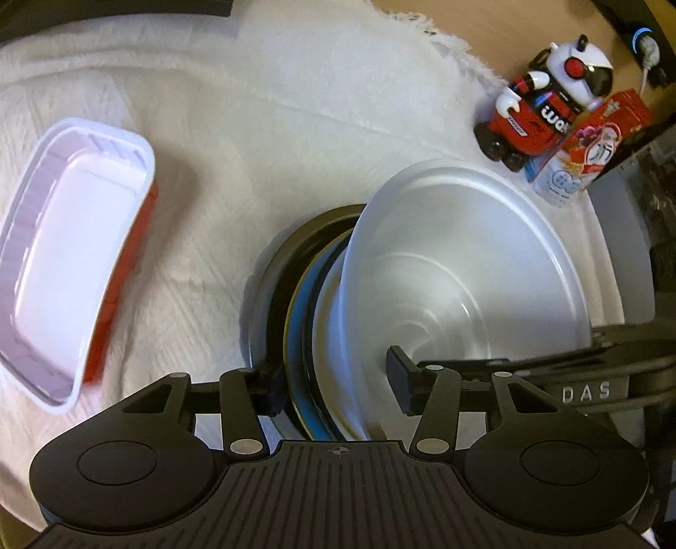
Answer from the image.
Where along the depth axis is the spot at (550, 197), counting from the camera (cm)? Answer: 41.4 centimetres.
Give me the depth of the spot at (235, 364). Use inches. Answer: 7.8 inches.
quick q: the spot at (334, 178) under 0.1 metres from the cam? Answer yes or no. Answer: No.
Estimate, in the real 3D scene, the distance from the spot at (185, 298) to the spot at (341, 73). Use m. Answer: 0.280 metres.
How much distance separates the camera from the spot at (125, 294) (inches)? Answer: 7.1 inches.
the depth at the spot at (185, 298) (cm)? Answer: 20.2 centimetres.
